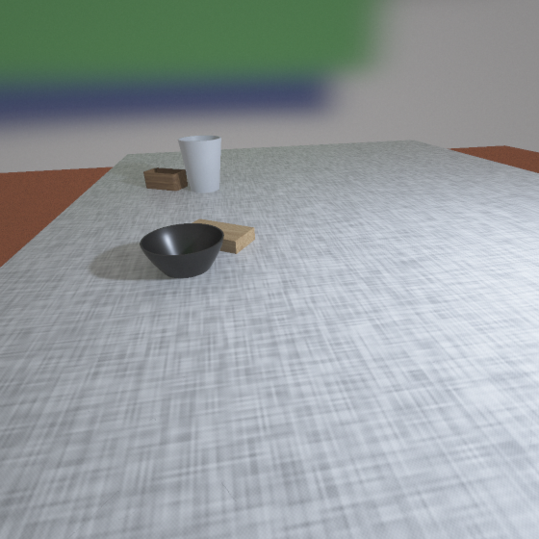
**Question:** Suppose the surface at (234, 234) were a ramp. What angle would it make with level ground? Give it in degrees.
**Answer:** 1 degree

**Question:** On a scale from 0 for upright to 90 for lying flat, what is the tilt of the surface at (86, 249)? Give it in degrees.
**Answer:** 90 degrees

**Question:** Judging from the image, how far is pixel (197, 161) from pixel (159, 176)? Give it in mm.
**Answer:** 107 millimetres

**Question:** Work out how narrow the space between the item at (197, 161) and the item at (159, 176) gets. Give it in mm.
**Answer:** 15 millimetres

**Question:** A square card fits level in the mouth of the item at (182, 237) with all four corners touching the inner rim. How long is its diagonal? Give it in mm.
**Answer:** 92 millimetres

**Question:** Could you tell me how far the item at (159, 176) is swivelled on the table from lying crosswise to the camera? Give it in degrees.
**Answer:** 21 degrees

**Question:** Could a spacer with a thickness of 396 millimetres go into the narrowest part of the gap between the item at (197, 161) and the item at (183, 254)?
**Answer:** no

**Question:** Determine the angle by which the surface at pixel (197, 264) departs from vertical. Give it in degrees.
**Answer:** 27 degrees

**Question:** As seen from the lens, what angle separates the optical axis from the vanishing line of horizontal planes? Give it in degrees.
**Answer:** 28 degrees

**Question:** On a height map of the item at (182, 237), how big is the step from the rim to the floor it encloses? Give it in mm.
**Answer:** 36 millimetres

